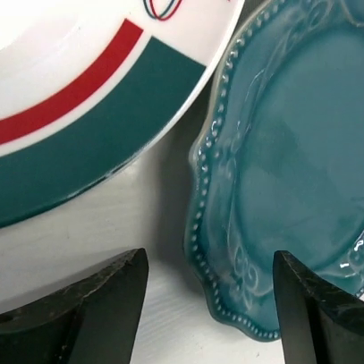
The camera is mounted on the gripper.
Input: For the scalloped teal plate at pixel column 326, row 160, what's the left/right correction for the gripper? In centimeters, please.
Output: 6.5 cm to the right
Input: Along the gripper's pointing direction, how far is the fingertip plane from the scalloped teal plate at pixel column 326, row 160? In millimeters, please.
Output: 68 mm
